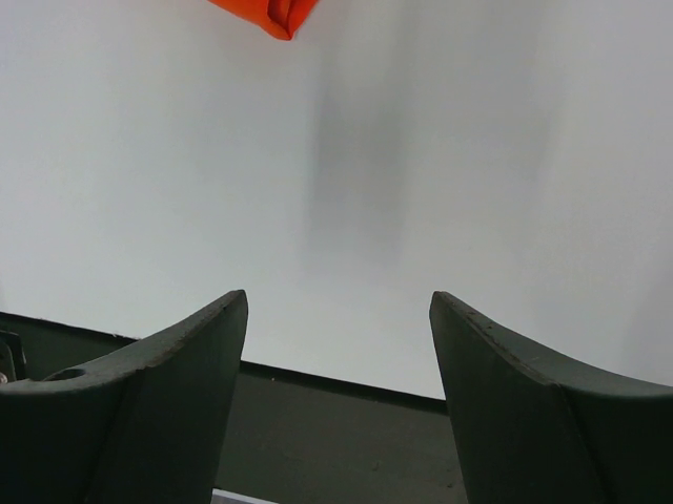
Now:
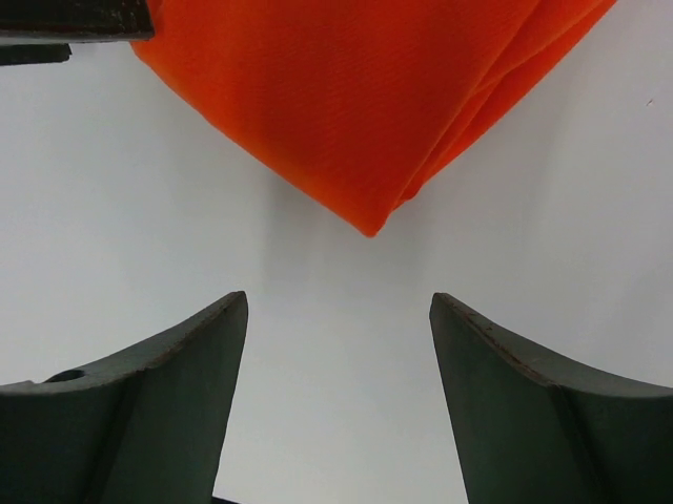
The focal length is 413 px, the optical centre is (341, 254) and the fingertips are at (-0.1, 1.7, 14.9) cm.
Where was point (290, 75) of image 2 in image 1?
out of view
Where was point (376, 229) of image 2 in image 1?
[285, 31]
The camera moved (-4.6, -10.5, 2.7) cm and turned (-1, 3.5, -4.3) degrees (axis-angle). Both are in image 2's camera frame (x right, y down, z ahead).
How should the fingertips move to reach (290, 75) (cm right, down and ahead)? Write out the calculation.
Match in image 1: out of view, so can't triangulate
Estimated depth ≈ 14.7 cm
Right of the camera = (x − centre x) × depth ÷ focal length = (290 − 341) × 14.7 ÷ 413 = -1.8 cm
Down from the camera = (y − centre y) × depth ÷ focal length = (75 − 254) × 14.7 ÷ 413 = -6.4 cm
Offset = (right, down, depth) − fingertips = (-1.8, -6.4, 14.7) − (-0.1, 1.7, 14.9) = (-1.7, -8.1, -0.2) cm
Between the fingers? no
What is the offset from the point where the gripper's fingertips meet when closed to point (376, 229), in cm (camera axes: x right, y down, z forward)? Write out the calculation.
Match in image 1: (285, 31)
Lens distortion: small
Corrected for the turn = (285, 31) rotated by (1, -3.5, 4.3) degrees = (276, 15)
Shift in y = 15 − 229 = -214 px
Pixels from centre = 15 − 254 = -239 px
Depth = (focal length × move down − pixels from centre × move ahead) ÷ shift = (413 × (-10.5) − (-239) × 2.7) ÷ (-214) = (-4336.5 − (-645.3)) ÷ (-214) = -3691.2 ÷ (-214) = 17.2 cm
Right of the camera = (x − centre x) × depth ÷ focal length = (376 − 341) × 17.2 ÷ 413 = 1.5 cm
Down from the camera = (y − centre y) × depth ÷ focal length = (229 − 254) × 17.2 ÷ 413 = -1.0 cm
Offset = (right, down, depth) − fingertips = (1.5, -1.0, 17.2) − (-0.1, 1.7, 14.9) = (1.6, -2.7, 2.3) cm
Between the fingers? no
